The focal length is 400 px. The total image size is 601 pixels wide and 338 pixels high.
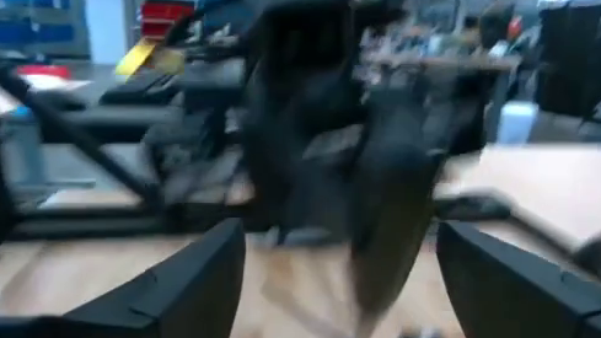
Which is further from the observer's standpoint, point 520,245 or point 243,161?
point 520,245

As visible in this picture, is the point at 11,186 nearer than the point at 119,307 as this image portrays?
No

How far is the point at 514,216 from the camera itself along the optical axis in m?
0.615

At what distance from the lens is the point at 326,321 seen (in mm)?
393

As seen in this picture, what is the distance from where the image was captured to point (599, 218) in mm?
661

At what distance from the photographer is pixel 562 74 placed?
4.005 m

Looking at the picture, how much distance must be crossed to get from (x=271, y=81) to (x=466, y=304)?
143mm

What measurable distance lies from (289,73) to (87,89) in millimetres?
950

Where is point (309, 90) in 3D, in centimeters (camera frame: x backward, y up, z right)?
(-20.0, 4.0, 0.4)

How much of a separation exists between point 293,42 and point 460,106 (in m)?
0.098

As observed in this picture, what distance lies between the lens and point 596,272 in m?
0.474

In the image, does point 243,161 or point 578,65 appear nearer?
point 243,161

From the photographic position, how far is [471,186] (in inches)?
30.35

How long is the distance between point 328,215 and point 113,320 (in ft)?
0.354

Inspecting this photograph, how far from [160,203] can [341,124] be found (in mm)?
394

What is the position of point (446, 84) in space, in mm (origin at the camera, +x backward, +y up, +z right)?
(-210, 45, 78)

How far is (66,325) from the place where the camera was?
0.039m

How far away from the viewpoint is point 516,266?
74 mm

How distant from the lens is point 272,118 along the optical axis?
7.34 inches

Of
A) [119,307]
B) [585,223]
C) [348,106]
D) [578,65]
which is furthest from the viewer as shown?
[578,65]

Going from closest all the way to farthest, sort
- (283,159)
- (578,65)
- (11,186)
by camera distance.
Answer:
(283,159)
(11,186)
(578,65)

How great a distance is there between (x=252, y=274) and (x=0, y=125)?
347 mm

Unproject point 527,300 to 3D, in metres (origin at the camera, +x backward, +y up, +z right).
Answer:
(-0.068, -0.023, 0.040)
